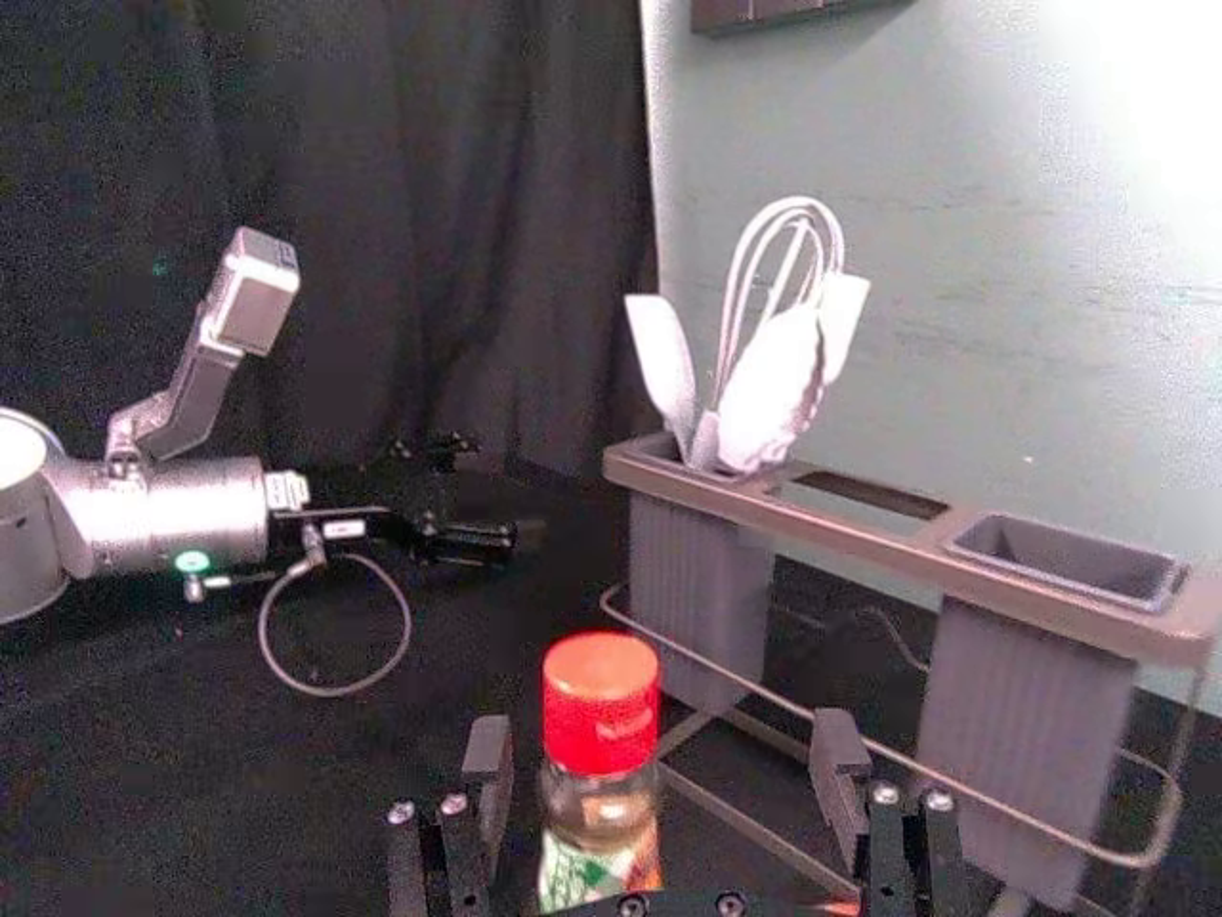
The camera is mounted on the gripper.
Before I do anything, I need to know how wide the red cap is. Round it. Tell me briefly.
=> About 3 centimeters, judging by the image.
Estimate how far from the lens the red cap is. Round it. Tell me briefly.
=> About 18 centimeters.
